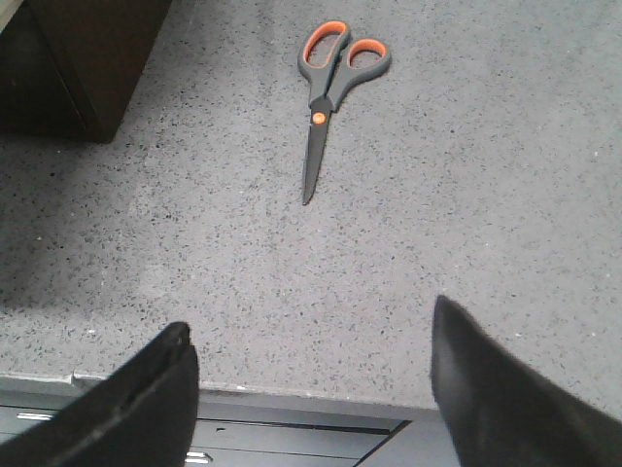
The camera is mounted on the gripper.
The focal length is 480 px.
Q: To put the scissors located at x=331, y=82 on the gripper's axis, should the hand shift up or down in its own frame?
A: It's up in the gripper's frame.
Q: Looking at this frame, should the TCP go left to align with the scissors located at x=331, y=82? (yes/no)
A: No
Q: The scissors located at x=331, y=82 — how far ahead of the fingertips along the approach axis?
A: Something like 12.7 in.
